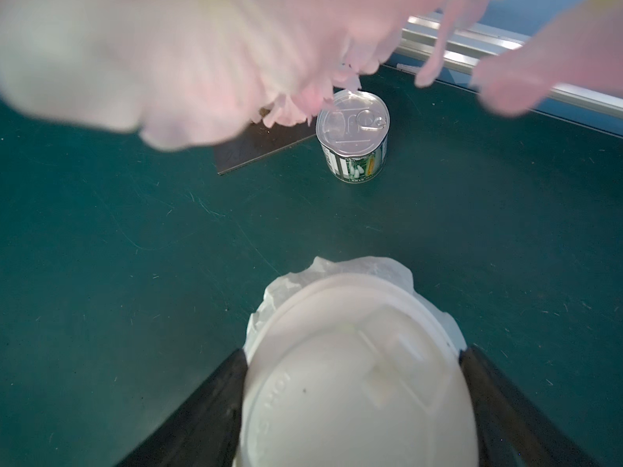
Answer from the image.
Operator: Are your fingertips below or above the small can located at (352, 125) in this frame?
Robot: Below
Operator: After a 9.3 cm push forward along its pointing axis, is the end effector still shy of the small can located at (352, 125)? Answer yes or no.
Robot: Yes
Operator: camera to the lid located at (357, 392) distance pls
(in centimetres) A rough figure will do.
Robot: Roughly 8 cm
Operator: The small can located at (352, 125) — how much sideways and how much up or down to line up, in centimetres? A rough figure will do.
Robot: Right: 0 cm, up: 5 cm
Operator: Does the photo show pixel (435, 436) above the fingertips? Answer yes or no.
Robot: No
